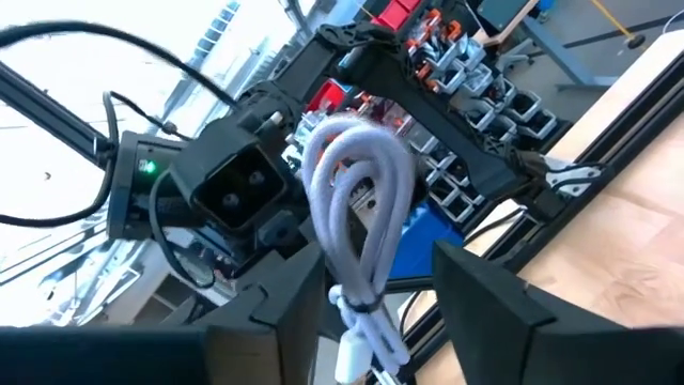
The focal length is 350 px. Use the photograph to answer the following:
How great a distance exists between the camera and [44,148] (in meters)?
3.16

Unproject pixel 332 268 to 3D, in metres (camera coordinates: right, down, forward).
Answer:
(-0.003, 0.023, 0.107)

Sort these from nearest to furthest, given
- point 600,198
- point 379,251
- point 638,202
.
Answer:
point 379,251 < point 638,202 < point 600,198

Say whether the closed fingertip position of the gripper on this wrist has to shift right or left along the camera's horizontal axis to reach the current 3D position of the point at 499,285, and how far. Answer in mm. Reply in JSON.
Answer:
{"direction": "right", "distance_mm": 22}

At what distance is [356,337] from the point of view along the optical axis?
121 millimetres

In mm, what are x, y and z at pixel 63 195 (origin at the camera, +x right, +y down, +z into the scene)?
(-2928, 9, 3569)

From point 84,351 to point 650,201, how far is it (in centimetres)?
58.4

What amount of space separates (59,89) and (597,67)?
13.849 feet

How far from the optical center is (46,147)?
3.18 m

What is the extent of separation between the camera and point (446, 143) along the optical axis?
0.52m

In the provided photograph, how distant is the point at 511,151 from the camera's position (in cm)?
52.3

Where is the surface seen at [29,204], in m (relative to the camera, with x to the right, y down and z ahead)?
(-3.036, 0.102, 3.298)

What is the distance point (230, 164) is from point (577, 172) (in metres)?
0.56

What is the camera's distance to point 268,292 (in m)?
0.07

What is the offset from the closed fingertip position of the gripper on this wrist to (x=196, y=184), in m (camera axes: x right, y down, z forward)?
(-0.087, -0.024, 0.069)

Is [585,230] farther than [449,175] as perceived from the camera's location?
No

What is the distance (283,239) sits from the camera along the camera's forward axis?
0.20 m

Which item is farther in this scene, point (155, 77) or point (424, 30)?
point (155, 77)

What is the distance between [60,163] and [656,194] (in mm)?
4375

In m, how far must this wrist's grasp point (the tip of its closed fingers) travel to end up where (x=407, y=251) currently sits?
2.15

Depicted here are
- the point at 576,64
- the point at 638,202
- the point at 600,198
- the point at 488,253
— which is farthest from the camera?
the point at 576,64

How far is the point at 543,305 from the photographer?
0.208 ft

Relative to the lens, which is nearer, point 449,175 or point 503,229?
point 503,229

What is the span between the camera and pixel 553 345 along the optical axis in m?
0.05

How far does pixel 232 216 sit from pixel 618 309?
1.437 feet

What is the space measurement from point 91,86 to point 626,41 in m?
4.31

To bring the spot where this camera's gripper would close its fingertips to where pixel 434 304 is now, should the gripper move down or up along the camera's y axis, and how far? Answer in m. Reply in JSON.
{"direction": "down", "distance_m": 0.186}
